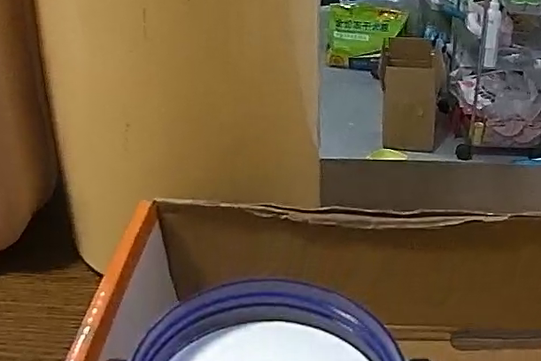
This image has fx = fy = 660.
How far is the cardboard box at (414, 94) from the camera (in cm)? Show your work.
Real size ≈ 17.3 cm
Edge pixels: (382, 94), (438, 94)
Apparent size = 438 − 382 = 56 px
Depth = focal length × real size ÷ apparent size = 660 × 17.3 ÷ 56 = 203.9 cm
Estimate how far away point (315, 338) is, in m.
0.161
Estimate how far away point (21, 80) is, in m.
0.299
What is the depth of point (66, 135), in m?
0.309
